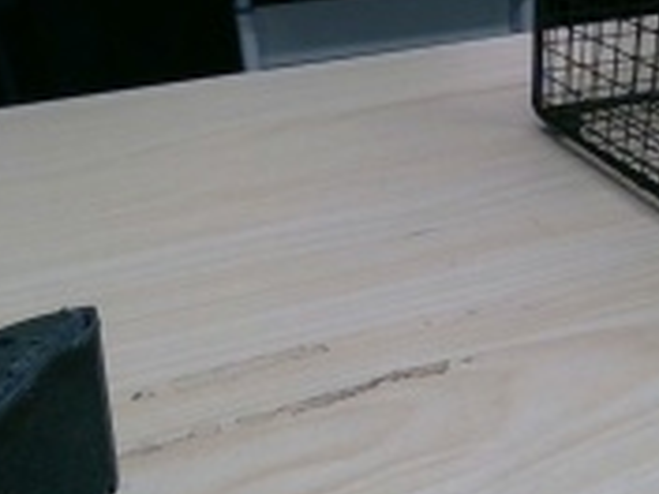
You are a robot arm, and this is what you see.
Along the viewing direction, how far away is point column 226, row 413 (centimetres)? The range from the camera to point column 226, row 413 is 23.4 centimetres.
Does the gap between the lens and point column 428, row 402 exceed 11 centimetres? yes
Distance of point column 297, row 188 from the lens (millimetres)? Relative to the camera, point column 297, row 188 sits at a depth of 374 millimetres.
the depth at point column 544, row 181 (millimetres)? In camera coordinates, point column 544, row 181 has a depth of 354 millimetres.
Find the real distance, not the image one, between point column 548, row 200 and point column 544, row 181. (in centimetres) The actual distance between point column 548, row 200 and point column 544, row 181 is close to 2.1 centimetres.
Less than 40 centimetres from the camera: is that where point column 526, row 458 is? yes
